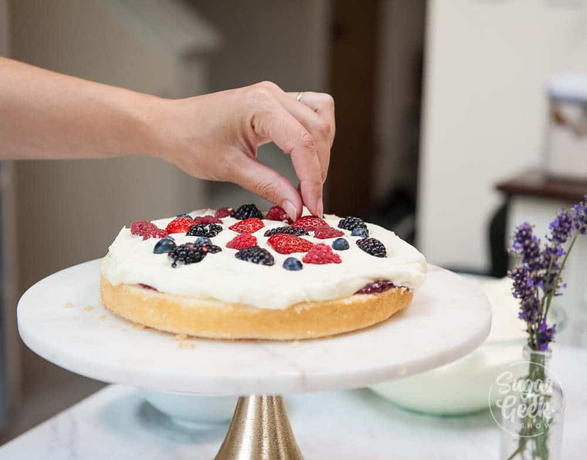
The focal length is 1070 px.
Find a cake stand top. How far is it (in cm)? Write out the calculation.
Location: (246, 362)
Edges: (24, 341), (479, 341)
Apparent span = 479 - 24 = 455 px
True span ≈ 26.6 cm
Depth = focal length · true span / apparent span = 1070 · 26.6 / 455 = 62.6 cm
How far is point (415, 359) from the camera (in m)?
0.600
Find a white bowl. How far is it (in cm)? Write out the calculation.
Location: (192, 407)
Edges: (145, 399), (233, 412)
Apparent span = √((233 - 145)² + (412 - 399)²) = 89 px
True span ≈ 6.6 cm
Depth = focal length · true span / apparent span = 1070 · 6.6 / 89 = 79.3 cm
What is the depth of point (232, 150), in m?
0.753
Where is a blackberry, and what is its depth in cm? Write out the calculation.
Location: (287, 231)
Edges: (265, 232), (307, 231)
Apparent span = √((307 - 265)² + (232 - 231)²) = 42 px
True span ≈ 2.9 cm
Depth = focal length · true span / apparent span = 1070 · 2.9 / 42 = 73.9 cm
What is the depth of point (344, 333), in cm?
66.5
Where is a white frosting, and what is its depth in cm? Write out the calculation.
Location: (262, 277)
Edges: (102, 268), (424, 270)
Apparent span = √((424 - 102)² + (270 - 268)²) = 322 px
True span ≈ 20.3 cm
Depth = focal length · true span / apparent span = 1070 · 20.3 / 322 = 67.5 cm
